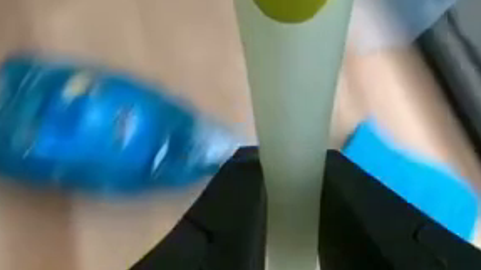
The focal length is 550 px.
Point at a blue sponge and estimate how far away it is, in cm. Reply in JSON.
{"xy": [421, 181], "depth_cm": 38.6}
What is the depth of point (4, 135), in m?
0.275
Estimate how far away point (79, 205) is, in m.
0.304
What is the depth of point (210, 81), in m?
0.396
